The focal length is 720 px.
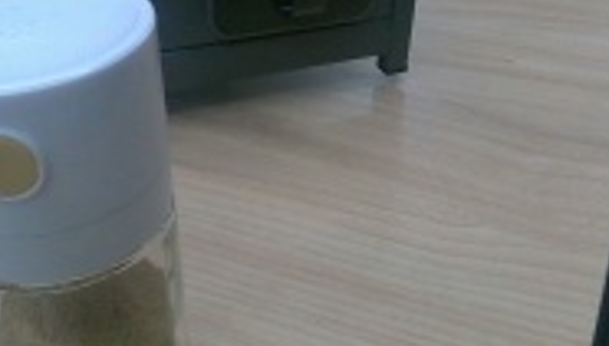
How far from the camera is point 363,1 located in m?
0.364

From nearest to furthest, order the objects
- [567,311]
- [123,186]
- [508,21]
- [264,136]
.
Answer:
[123,186] → [567,311] → [264,136] → [508,21]

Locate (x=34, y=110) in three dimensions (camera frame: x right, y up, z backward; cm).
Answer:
(-5.0, 1.2, -12.9)

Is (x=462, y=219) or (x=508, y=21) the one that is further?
(x=508, y=21)

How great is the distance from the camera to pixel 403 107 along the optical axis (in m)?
0.385

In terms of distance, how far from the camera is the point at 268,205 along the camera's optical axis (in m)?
0.311

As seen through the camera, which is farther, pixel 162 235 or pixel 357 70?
pixel 357 70

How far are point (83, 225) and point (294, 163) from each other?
0.197 m

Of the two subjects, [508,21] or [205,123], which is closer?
[205,123]

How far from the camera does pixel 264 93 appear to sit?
395 millimetres

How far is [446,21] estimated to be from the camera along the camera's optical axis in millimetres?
476

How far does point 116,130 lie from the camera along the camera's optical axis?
14.1cm

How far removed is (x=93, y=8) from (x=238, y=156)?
0.195m

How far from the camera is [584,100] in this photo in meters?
0.391

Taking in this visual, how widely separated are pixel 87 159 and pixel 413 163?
0.725 feet

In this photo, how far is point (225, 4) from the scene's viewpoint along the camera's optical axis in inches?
13.30

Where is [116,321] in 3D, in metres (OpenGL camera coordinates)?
(-0.046, -0.036, -0.169)

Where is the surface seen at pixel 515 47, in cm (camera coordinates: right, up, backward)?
(11.9, 7.2, -44.2)

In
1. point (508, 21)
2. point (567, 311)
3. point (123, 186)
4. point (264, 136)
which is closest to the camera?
point (123, 186)

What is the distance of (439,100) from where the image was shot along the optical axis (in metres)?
0.389

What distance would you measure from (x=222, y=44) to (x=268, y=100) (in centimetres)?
5.0

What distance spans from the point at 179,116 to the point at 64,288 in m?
0.227
